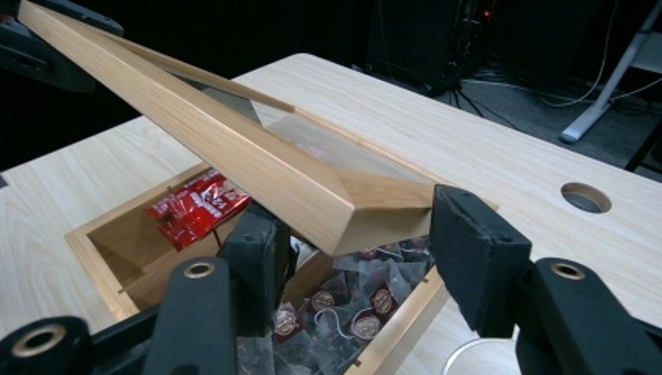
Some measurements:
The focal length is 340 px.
[INFO] point column 494, row 161 z-depth: 432 millimetres
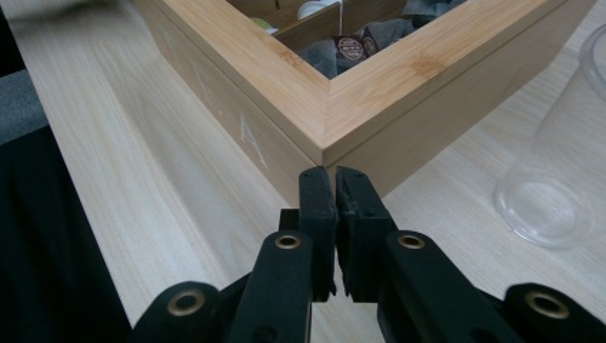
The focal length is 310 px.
[INFO] point column 33, row 173 z-depth: 294 millimetres
